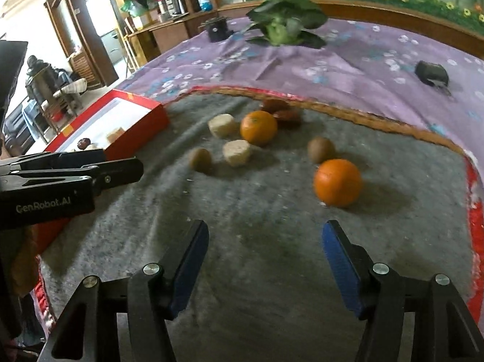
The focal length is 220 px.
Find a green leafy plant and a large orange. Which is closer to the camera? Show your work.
Green leafy plant: at (283, 17), depth ~ 34.4 cm
Large orange: at (337, 182), depth ~ 14.2 cm
Comparison: 14.2 < 34.4
Closer to the camera: large orange
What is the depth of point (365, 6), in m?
0.841
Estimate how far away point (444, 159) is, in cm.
15.8
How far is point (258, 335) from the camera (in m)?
0.110
